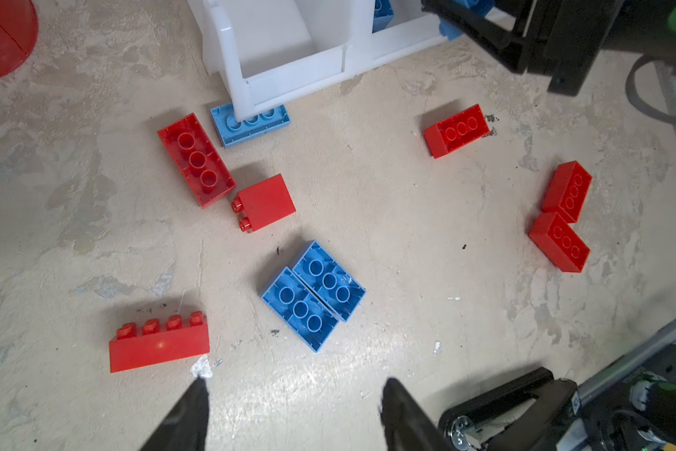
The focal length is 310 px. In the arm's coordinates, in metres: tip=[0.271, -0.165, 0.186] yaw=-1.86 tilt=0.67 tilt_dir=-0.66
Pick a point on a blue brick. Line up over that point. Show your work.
Blue brick: pixel (292, 300)
Where the gripper would land: (235, 313)
Error right in the picture ≈ 0.043 m
Error up in the picture ≈ 0.011 m
Picture right, in the arm's axes = (cos(yaw), sin(yaw)) = (cos(-1.86), sin(-1.86)) = (-0.285, -0.958)
Picture up, in the arm's axes = (-sin(yaw), cos(yaw)) = (0.958, -0.285)
Move = error right × picture right + error up × picture up = 0.043 × (-0.285, -0.958) + 0.011 × (0.958, -0.285) = (-0.002, -0.044) m
New position = tip + move = (0.271, -0.165) + (-0.002, -0.044) = (0.269, -0.209) m
Length of the move = √((-0.002)² + (-0.044)²) = 0.044 m
Lined up to begin with (within 0.02 m)? 0.044 ≥ 0.02, so no
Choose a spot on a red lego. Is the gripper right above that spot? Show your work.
Red lego: pixel (184, 139)
Where the gripper would land: (235, 313)
Error right in the picture ≈ -0.044 m
Error up in the picture ≈ 0.130 m
Picture right, in the arm's axes = (cos(yaw), sin(yaw)) = (cos(-1.86), sin(-1.86)) = (-0.285, -0.958)
Picture up, in the arm's axes = (-sin(yaw), cos(yaw)) = (0.958, -0.285)
Move = error right × picture right + error up × picture up = -0.044 × (-0.285, -0.958) + 0.130 × (0.958, -0.285) = (0.137, 0.005) m
New position = tip + move = (0.271, -0.165) + (0.137, 0.005) = (0.408, -0.160) m
Length of the move = √(0.137² + 0.005²) = 0.137 m
Lined up (within 0.02 m)? 0.137 ≥ 0.02, so no
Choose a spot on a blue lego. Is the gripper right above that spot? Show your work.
Blue lego: pixel (234, 131)
Where the gripper would land: (235, 313)
Error right in the picture ≈ -0.005 m
Error up in the picture ≈ 0.143 m
Picture right, in the arm's axes = (cos(yaw), sin(yaw)) = (cos(-1.86), sin(-1.86)) = (-0.285, -0.958)
Picture up, in the arm's axes = (-sin(yaw), cos(yaw)) = (0.958, -0.285)
Move = error right × picture right + error up × picture up = -0.005 × (-0.285, -0.958) + 0.143 × (0.958, -0.285) = (0.138, -0.036) m
New position = tip + move = (0.271, -0.165) + (0.138, -0.036) = (0.409, -0.201) m
Length of the move = √(0.138² + (-0.036)²) = 0.143 m
Lined up (within 0.02 m)? 0.143 ≥ 0.02, so no
